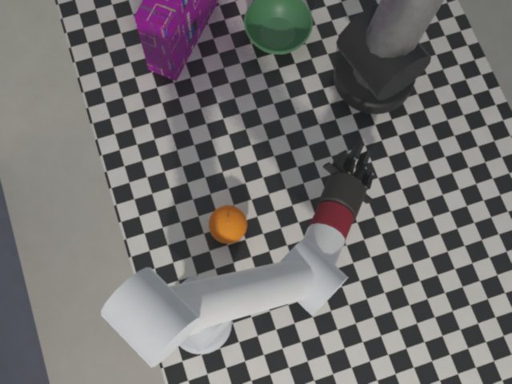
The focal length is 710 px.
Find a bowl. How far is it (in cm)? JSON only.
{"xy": [278, 25], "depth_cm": 124.9}
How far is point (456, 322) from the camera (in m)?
1.101
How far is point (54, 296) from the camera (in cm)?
188.8
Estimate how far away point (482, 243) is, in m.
1.140
